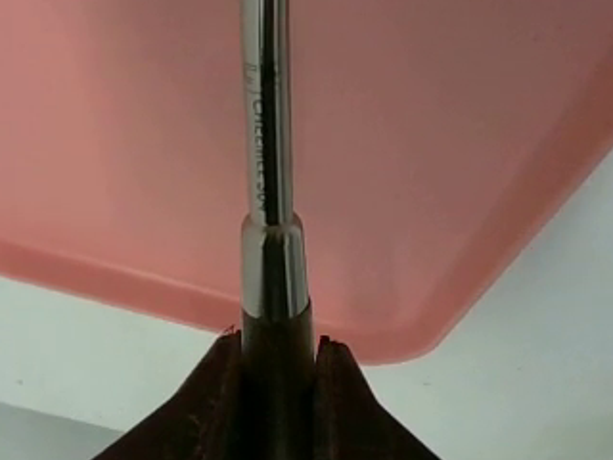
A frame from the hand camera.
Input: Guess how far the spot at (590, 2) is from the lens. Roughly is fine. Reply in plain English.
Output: The range from the camera to the spot at (590, 2) is 126 mm.
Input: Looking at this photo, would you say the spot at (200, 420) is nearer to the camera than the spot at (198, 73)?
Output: Yep
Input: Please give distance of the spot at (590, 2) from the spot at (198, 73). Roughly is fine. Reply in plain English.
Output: The direct distance between the spot at (590, 2) and the spot at (198, 73) works out to 80 mm.
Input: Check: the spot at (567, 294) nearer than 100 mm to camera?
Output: Nope
